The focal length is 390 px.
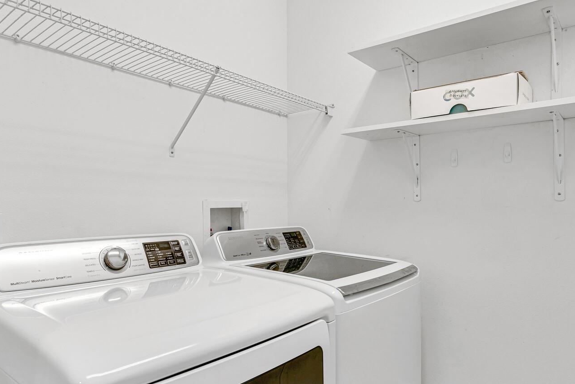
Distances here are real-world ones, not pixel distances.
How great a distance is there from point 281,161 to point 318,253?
0.65 meters

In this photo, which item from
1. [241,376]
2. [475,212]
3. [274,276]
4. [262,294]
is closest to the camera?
[241,376]

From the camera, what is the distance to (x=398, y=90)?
71.4 inches

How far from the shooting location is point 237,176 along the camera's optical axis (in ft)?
6.38

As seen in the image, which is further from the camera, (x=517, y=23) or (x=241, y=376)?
(x=517, y=23)

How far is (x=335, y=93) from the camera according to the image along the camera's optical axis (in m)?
2.05

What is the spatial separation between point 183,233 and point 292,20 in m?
1.44

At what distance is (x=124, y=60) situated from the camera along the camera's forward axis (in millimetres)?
1475

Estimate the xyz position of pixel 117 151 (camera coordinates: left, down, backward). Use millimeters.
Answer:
(636, -150, -1468)

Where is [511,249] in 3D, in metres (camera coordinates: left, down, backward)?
(-0.89, 0.23, -1.50)

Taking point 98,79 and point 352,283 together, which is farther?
point 98,79

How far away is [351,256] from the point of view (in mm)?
1689

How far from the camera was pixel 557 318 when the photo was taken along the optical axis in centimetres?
139

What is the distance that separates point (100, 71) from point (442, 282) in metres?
1.61

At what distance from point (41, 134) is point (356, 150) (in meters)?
1.34

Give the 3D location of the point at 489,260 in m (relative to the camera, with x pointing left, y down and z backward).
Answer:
(-0.83, 0.28, -1.55)

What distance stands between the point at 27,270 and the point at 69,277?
4.1 inches

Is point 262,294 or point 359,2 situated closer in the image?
point 262,294

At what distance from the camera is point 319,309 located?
996mm

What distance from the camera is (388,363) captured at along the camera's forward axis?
125 cm

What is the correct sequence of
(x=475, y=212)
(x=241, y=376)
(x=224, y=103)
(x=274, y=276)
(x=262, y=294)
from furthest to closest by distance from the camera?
(x=224, y=103), (x=475, y=212), (x=274, y=276), (x=262, y=294), (x=241, y=376)

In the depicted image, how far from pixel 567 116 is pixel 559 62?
0.69 ft

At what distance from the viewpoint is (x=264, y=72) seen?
213 centimetres
